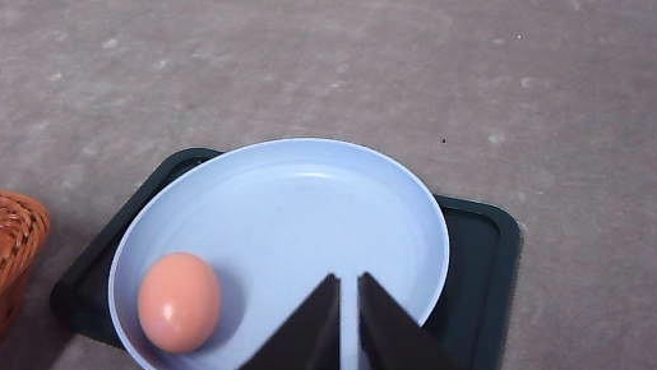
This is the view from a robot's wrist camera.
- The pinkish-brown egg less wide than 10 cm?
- Yes
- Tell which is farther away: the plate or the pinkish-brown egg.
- The plate
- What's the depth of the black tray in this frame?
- 32.6 cm
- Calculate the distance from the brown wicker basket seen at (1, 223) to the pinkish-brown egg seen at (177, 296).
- 12.9 cm
